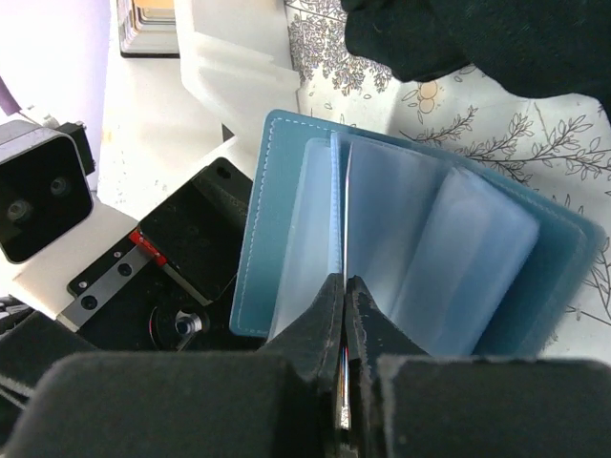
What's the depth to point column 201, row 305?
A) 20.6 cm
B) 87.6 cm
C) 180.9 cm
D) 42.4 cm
A)
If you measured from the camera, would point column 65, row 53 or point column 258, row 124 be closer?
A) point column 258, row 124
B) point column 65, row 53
A)
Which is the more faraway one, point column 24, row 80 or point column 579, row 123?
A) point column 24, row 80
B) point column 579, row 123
A)
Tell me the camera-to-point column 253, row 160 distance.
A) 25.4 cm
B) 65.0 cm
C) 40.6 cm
A)
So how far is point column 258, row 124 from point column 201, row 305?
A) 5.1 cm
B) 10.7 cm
B)
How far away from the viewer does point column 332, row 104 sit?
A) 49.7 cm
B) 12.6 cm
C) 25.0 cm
C)
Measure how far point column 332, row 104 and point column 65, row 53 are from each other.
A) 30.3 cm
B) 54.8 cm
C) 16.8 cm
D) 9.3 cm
B)
